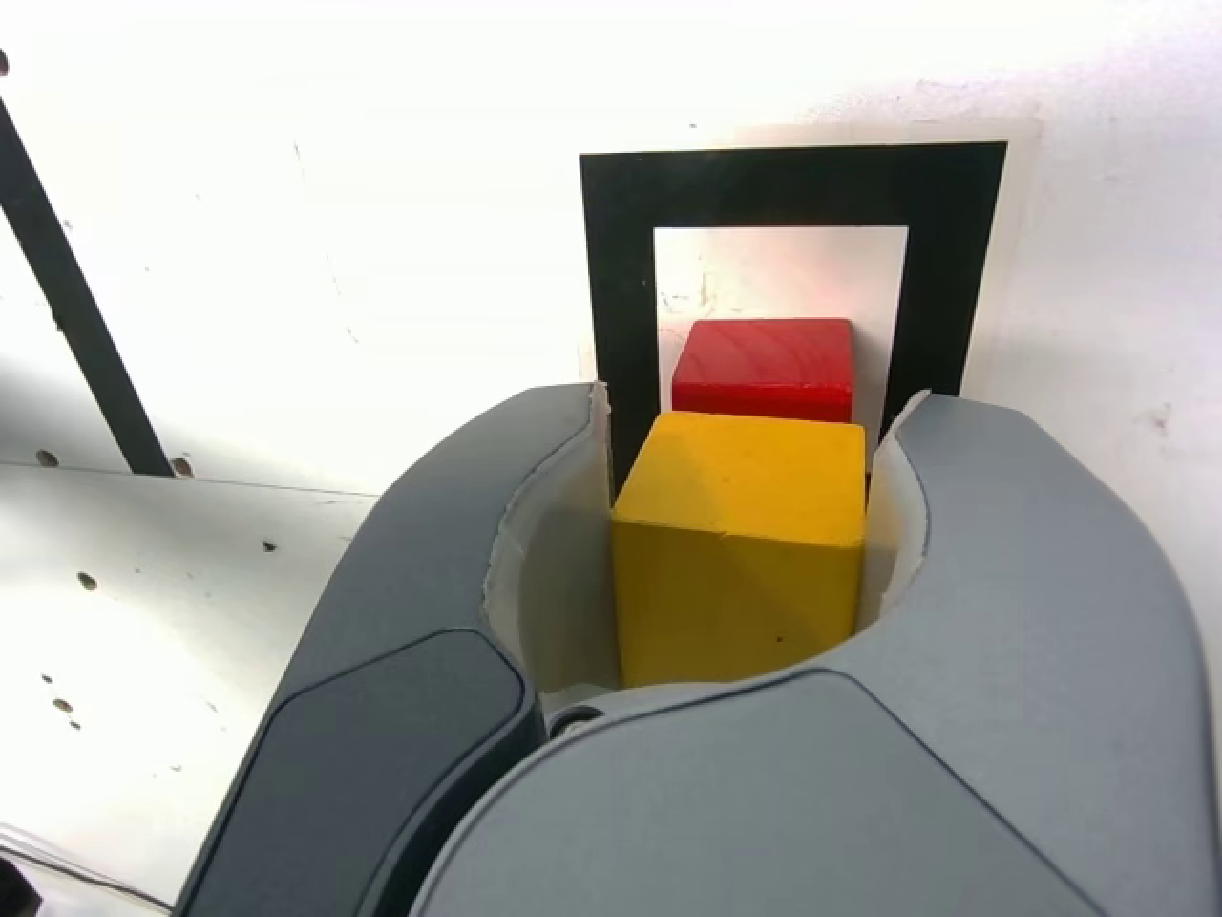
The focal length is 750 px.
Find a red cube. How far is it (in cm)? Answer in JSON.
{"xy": [757, 367], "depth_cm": 16.9}
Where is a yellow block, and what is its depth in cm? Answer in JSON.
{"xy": [783, 495], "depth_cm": 11.8}
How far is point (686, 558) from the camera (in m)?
0.116
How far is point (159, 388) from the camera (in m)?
0.258
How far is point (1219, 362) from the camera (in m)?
0.174
